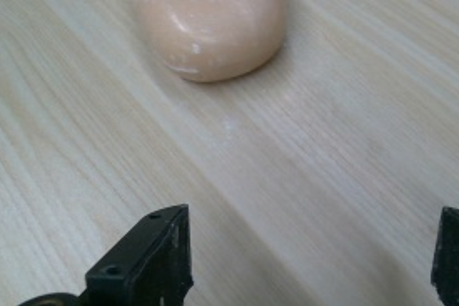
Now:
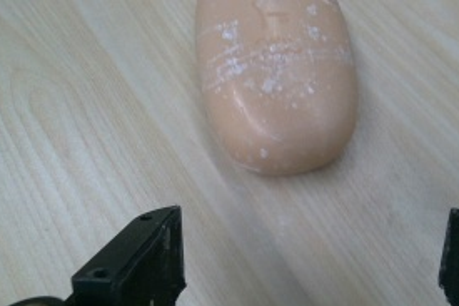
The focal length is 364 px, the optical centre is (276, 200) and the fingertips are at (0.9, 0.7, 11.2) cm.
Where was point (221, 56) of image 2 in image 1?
out of view
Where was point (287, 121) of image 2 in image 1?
[215, 12]
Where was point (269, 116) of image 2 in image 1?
[196, 10]
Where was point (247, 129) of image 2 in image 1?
[177, 27]
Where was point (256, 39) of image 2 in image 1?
out of view
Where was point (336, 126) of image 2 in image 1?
[262, 14]
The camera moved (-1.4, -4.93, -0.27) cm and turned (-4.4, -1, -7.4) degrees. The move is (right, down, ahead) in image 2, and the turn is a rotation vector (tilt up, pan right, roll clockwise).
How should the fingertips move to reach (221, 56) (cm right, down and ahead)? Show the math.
In image 1: out of view, so can't triangulate
Depth by eye: about 12.8 cm
Right of the camera = (x - centre x) * depth / focal length = (221 - 276) * 12.8 / 364 = -1.9 cm
Down from the camera = (y - centre y) * depth / focal length = (56 - 200) * 12.8 / 364 = -5.1 cm
From the fingertips = (right, down, depth) - fingertips = (-1.9, -5.1, 12.8) - (0.9, 0.7, 11.2) = (-2.8, -5.8, 1.6) cm
Would the fingertips close on that exact spot? no
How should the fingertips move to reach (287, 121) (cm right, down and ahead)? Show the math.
In image 1: (215, 12)
Lens distortion: small
Corrected for the turn = (215, 12) rotated by (4.4, 1, 7.4) degrees = (246, -31)
Disparity in y = -31 - 121 = -152 px
Pixels from centre = -31 - 200 = -231 px
Depth = (focal length * move down - pixels from centre * move ahead) / disparity = (364 * (-4.93) - (-231) * (-0.27)) / (-152) = (-1794.52 - 62.37) / (-152) = -1856.89 / (-152) = 12.2 cm
Right of the camera = (x - centre x) * depth / focal length = (287 - 276) * 12.2 / 364 = 0.4 cm
Down from the camera = (y - centre y) * depth / focal length = (121 - 200) * 12.2 / 364 = -2.6 cm
From the fingertips = (right, down, depth) - fingertips = (0.4, -2.6, 12.2) - (0.9, 0.7, 11.2) = (-0.5, -3.3, 1.0) cm
Would the fingertips close on that exact spot? no
